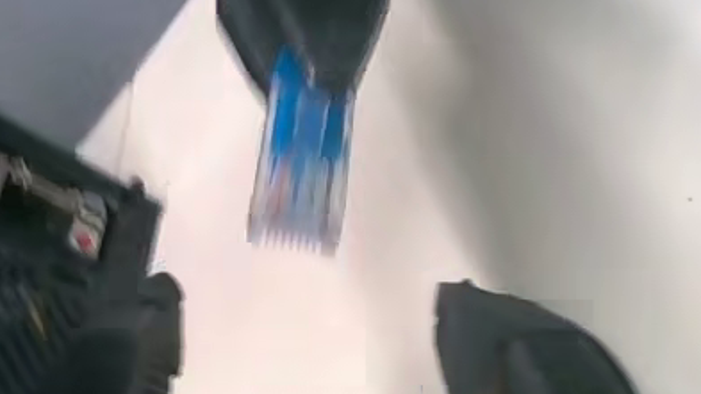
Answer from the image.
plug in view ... Yes.
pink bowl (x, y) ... Not in frame.
